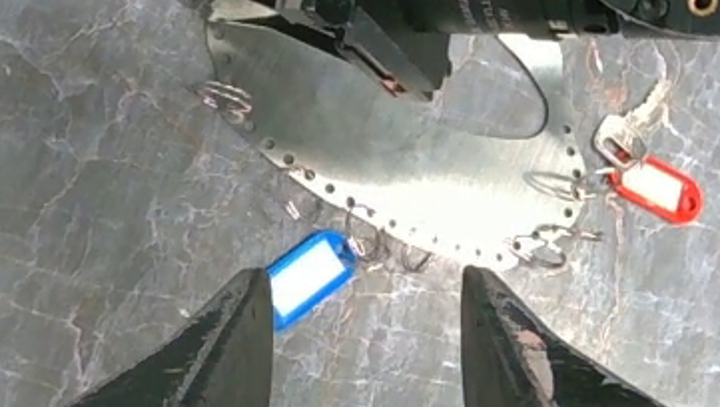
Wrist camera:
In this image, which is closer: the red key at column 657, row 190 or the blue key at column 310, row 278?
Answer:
The blue key.
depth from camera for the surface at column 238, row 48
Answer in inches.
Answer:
12.9 in.
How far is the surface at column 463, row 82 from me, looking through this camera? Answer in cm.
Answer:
35.5 cm.
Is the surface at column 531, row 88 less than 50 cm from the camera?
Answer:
Yes.
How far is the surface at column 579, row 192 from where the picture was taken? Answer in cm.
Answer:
36.8 cm.
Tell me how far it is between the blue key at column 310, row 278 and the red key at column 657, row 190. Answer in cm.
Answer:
16.3 cm.
